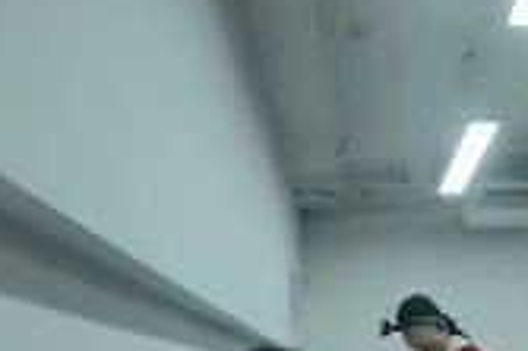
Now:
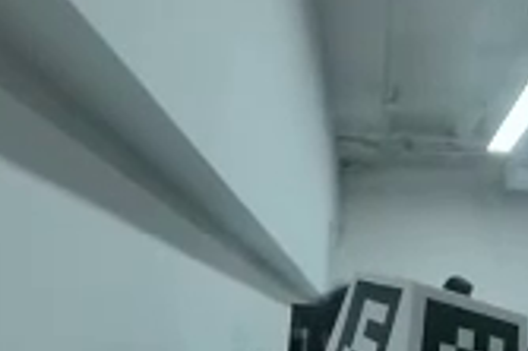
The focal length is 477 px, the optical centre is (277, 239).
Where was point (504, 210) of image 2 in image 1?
[465, 247]
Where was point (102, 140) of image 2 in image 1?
[19, 239]
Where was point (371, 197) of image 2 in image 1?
[333, 245]
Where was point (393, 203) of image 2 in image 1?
[355, 249]
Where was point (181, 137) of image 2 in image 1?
[91, 231]
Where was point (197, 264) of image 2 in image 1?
[133, 338]
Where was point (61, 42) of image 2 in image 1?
out of view
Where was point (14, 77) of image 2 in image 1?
out of view
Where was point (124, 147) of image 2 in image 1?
[43, 241]
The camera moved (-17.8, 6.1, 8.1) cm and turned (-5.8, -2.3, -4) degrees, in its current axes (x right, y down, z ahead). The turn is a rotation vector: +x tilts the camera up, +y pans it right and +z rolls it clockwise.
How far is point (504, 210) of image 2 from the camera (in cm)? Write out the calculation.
Same point in image 1: (465, 247)
Lens distortion: too large to triangulate
Depth by eye ≈ 468.4 cm
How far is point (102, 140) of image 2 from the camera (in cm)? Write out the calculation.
Same point in image 1: (19, 239)
Lens distortion: too large to triangulate
Depth by eye ≈ 94.0 cm
